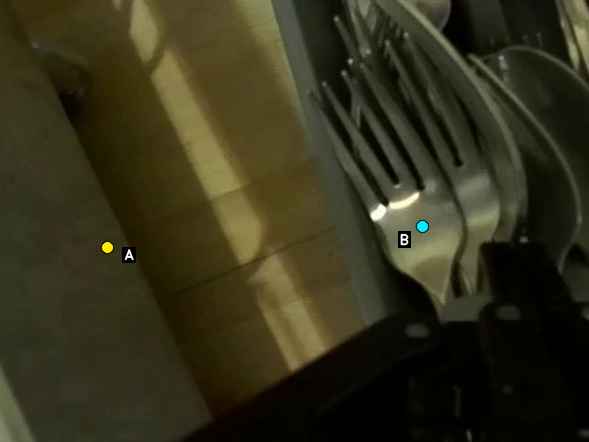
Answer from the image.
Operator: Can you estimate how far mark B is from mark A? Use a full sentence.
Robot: The estimated distance from mark B to mark A is 87 mm.
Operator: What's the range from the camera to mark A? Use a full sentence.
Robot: Mark A sits 186 mm from the camera.
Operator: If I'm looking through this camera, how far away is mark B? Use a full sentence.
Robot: Mark B sits 184 mm from the camera.
